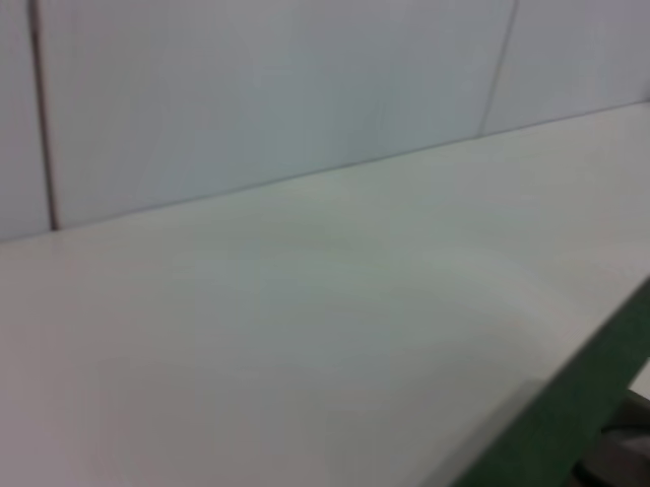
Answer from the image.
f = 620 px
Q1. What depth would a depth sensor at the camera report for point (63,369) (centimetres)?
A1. 26.4 centimetres

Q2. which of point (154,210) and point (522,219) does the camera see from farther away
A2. point (522,219)

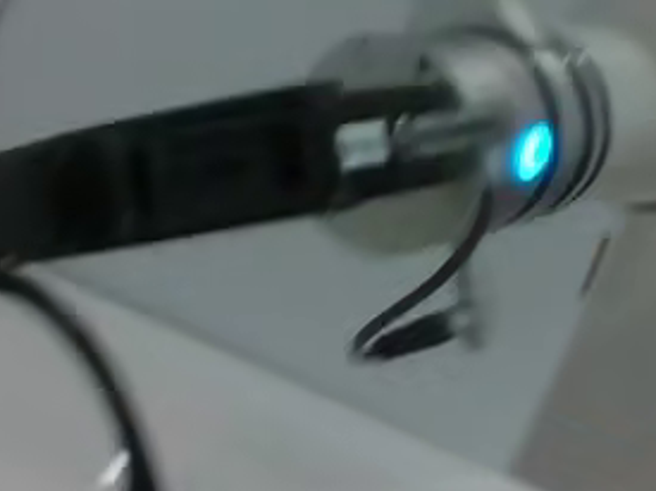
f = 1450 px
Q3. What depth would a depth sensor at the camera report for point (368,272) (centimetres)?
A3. 84.8 centimetres

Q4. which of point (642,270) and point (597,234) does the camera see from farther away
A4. point (642,270)

